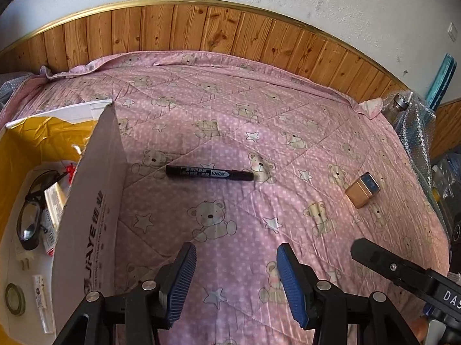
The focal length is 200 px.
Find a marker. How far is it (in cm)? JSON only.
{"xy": [172, 170], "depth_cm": 28.0}
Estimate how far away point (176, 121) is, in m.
0.345
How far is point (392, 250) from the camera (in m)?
0.303
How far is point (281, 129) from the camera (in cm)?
40.8
